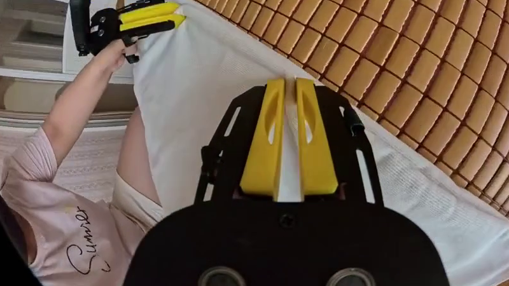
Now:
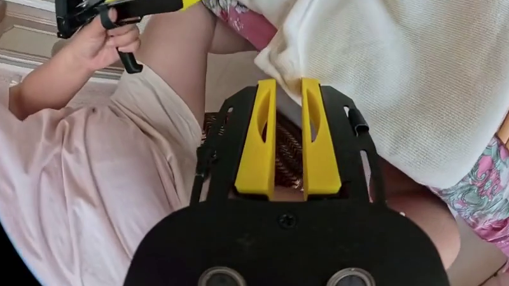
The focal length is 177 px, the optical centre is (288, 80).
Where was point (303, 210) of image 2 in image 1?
on the gripper
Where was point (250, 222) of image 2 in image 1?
on the gripper
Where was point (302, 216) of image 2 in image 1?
on the gripper
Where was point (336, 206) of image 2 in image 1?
on the gripper
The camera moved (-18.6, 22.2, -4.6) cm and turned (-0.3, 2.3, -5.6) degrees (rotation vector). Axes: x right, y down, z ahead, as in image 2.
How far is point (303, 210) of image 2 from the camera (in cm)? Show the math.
Match in image 1: it moves with the camera, so can't triangulate
Depth by eye ≈ 4.7 cm
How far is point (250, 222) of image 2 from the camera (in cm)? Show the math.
Match in image 1: it moves with the camera, so can't triangulate
Depth by eye ≈ 4.3 cm
